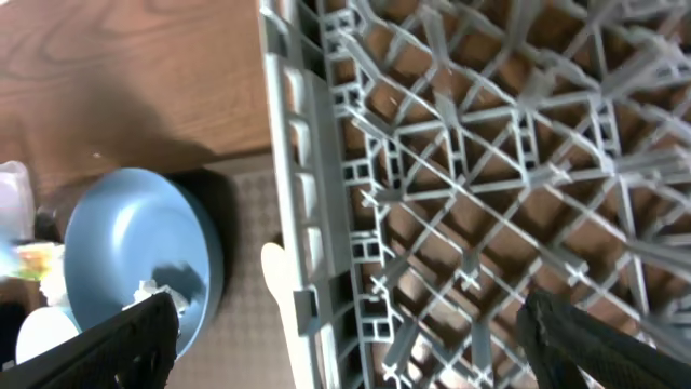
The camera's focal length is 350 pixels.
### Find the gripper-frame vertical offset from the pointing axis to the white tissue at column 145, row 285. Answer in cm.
Down 17.5cm.

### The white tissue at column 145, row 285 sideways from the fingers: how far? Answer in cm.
Left 21.3cm.

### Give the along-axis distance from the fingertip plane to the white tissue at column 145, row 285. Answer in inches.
8.9in.

